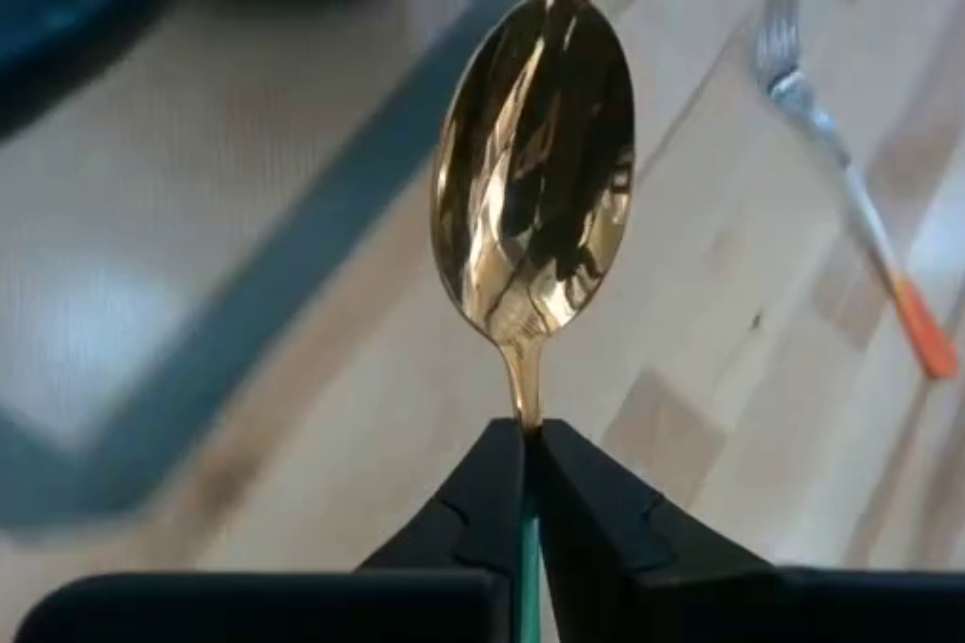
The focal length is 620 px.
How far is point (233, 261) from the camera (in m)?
0.195
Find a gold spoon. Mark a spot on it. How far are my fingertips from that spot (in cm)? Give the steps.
Where the fingertips would meet: at (531, 452), depth: about 11.0 cm
Gold spoon: at (539, 177), depth: about 10.0 cm
Forward = object depth - fingertip depth = 10.0 - 11.0 = -1.0 cm
Right of the fingertips: about 0.1 cm
Down from the fingertips: about -4.6 cm
Total distance = sqrt(forward^2 + right^2 + down^2) = sqrt((-1.0)^2 + 0.1^2 + (-4.6)^2) = 4.7 cm
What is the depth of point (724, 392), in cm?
25.6
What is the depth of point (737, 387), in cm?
25.9
